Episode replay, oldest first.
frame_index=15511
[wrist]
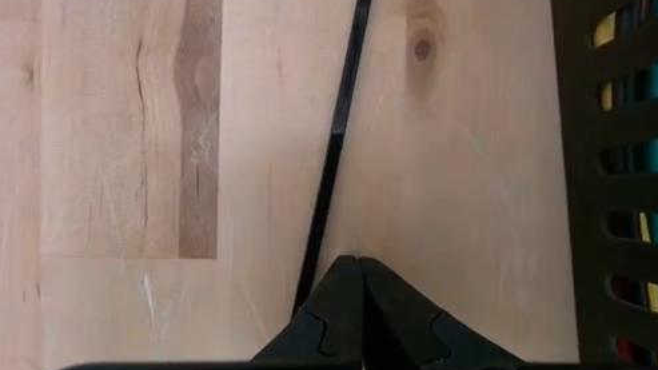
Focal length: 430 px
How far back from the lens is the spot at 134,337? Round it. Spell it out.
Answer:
Ten centimetres.
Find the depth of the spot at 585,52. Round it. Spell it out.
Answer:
Ten centimetres.
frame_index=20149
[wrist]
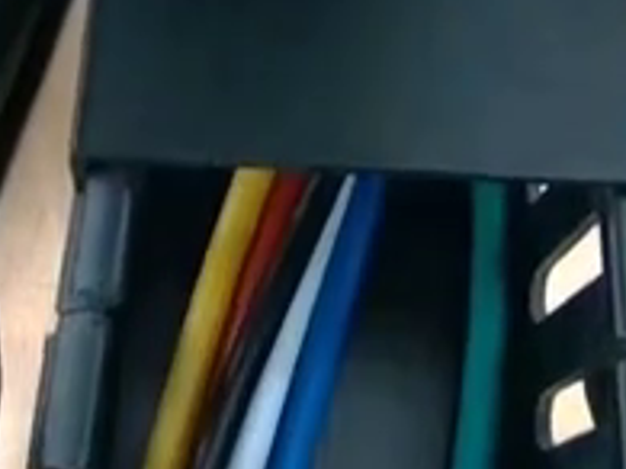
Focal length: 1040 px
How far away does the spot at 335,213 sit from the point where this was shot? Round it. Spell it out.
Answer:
Ten centimetres.
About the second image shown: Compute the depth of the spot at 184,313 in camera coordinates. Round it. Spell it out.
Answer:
Eleven centimetres.
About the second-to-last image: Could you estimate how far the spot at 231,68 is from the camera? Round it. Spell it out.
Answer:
Eleven centimetres.
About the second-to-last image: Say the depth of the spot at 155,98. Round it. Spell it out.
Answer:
Eleven centimetres.
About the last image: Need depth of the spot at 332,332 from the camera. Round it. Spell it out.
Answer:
Ten centimetres.
